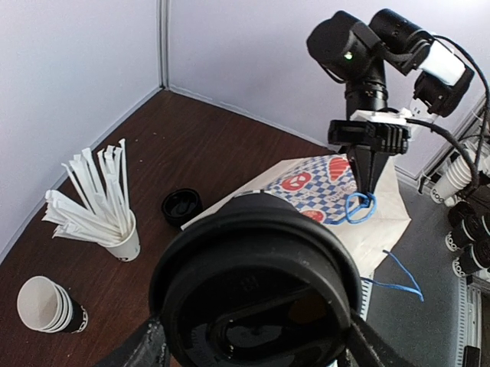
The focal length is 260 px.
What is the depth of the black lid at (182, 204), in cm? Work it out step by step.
Physical size ≈ 9.1 cm
Opposite edges: (164, 217), (198, 194)
Size in the image = √((198 − 164)² + (217 − 194)²) = 41 px
Depth = focal length × physical size ÷ size in the image = 260 × 9.1 ÷ 41 = 57.7 cm
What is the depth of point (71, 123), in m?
0.561
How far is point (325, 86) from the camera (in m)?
0.708
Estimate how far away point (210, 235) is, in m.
0.084
